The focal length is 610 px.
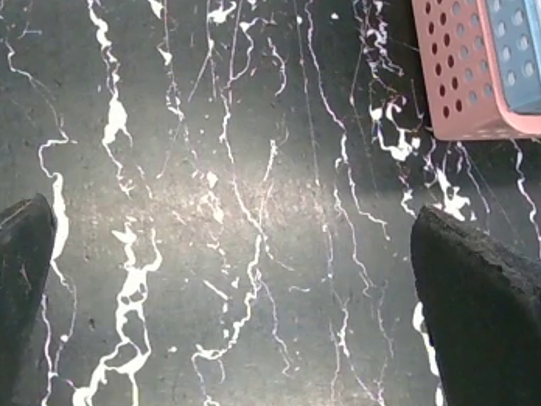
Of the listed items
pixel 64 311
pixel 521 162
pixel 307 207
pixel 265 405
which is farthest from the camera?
pixel 521 162

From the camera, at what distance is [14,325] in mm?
126

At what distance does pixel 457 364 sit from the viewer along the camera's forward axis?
12.4 centimetres

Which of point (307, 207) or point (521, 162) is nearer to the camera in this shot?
point (307, 207)

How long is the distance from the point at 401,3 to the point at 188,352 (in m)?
0.28

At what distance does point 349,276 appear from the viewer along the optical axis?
0.39m

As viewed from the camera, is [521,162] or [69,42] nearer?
[69,42]

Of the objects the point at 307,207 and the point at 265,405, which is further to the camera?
the point at 307,207

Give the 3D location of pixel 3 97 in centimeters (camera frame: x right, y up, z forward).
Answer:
(-15.6, 6.1, 34.3)

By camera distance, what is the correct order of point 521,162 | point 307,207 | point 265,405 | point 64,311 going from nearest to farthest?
point 64,311
point 265,405
point 307,207
point 521,162

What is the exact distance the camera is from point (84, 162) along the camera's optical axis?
0.35m

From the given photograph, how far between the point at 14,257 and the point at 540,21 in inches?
11.38

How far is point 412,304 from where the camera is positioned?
0.40 metres

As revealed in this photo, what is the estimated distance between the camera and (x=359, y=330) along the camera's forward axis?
0.39 metres

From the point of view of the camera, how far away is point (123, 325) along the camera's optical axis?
34.8cm

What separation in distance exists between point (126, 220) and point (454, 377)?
10.26 inches

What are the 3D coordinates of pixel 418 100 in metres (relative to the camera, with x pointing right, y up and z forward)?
(0.103, 0.072, 0.427)

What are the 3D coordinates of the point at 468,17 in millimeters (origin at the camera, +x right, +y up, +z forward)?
(121, 113, 368)

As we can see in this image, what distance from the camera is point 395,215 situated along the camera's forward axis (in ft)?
1.34

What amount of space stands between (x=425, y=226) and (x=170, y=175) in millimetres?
244

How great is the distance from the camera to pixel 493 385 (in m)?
0.11

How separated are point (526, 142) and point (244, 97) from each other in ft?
0.70

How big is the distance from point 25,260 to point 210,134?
25.4 centimetres
